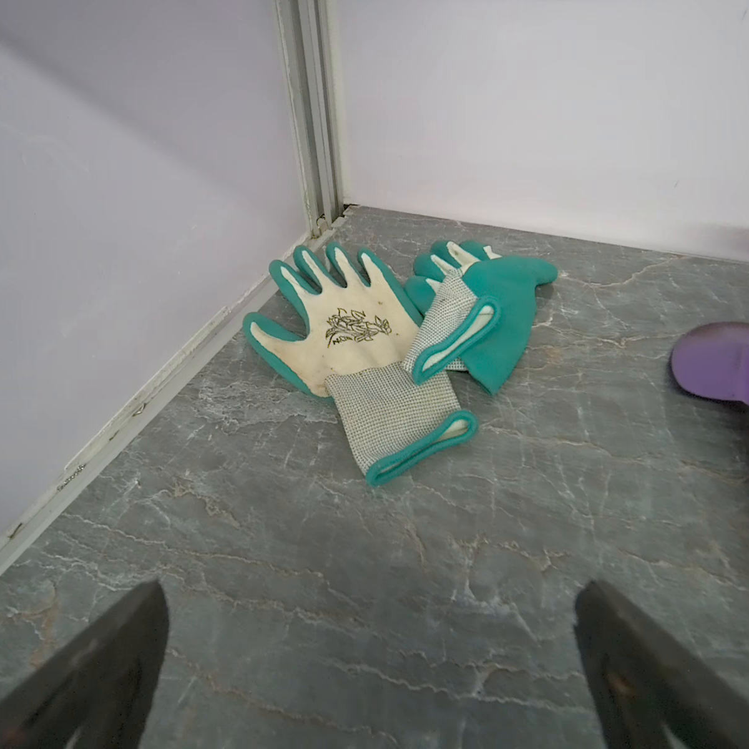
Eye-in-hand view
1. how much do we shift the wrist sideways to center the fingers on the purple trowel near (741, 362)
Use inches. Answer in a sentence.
To be in line with the purple trowel near (741, 362), the fingertips should slide 8.2 inches to the right.
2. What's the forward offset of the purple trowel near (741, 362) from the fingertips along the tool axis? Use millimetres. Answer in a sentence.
Along where the gripper points, the separation between its tips and the purple trowel near (741, 362) is 145 millimetres.
